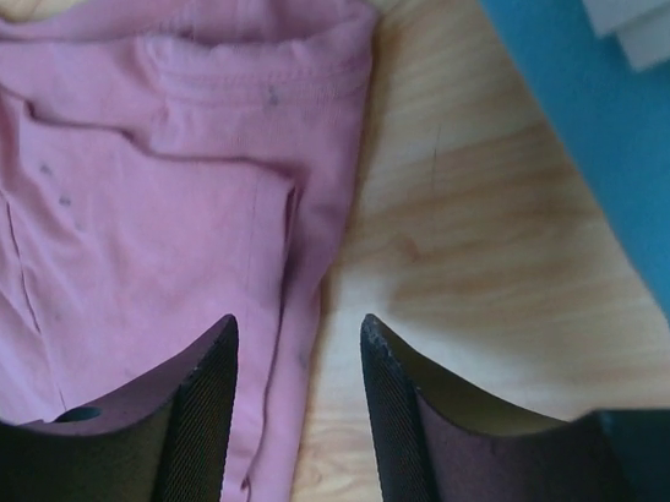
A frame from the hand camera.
Input: Fingertips to the cloth at 139,156, what's the distance in cm?
Output: around 9.1 cm
